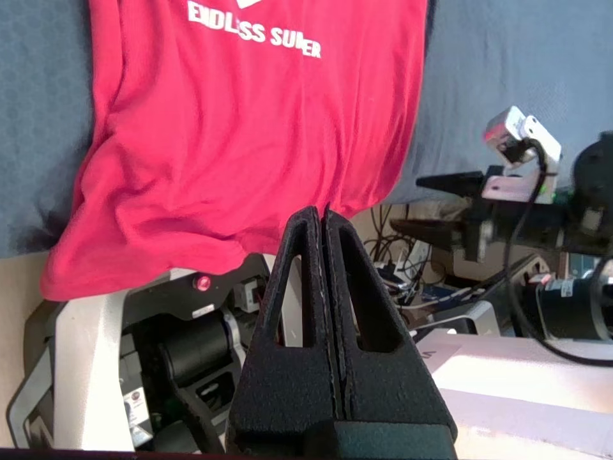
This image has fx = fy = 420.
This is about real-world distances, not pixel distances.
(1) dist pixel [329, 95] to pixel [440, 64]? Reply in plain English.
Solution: Taking depth into account, pixel [329, 95] and pixel [440, 64] are 17.7 cm apart.
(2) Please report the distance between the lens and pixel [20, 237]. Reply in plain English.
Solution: Pixel [20, 237] lies at roughly 24.8 cm from the camera.
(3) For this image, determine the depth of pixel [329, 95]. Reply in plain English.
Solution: Pixel [329, 95] is at a depth of 34.0 cm.
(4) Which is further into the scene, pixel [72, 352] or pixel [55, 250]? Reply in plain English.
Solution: Of pixel [72, 352] and pixel [55, 250], the camera is farther from pixel [72, 352].
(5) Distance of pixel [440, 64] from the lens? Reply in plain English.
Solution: The photo places pixel [440, 64] at a depth of 44.9 cm.
